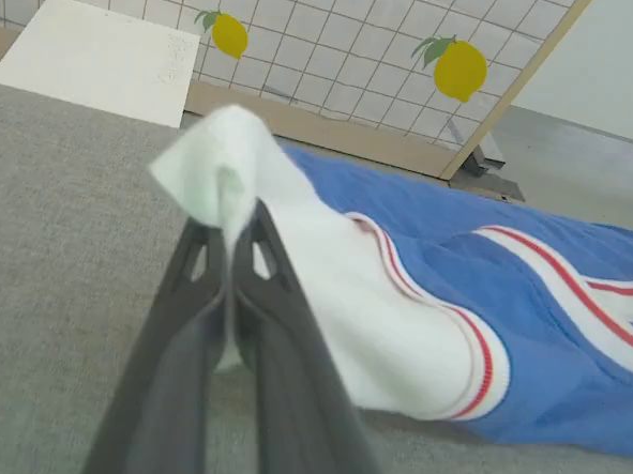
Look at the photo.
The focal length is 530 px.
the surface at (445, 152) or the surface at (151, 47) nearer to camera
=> the surface at (151, 47)
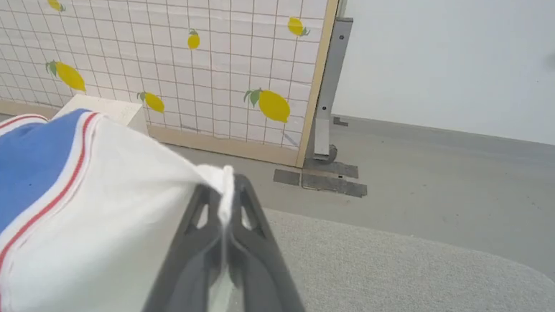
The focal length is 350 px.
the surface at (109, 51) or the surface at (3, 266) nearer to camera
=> the surface at (3, 266)
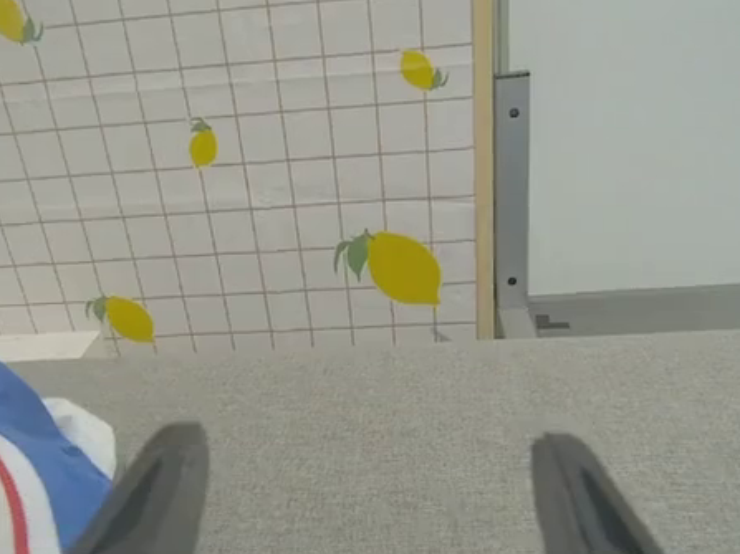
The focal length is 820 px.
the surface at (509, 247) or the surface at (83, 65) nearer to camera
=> the surface at (83, 65)
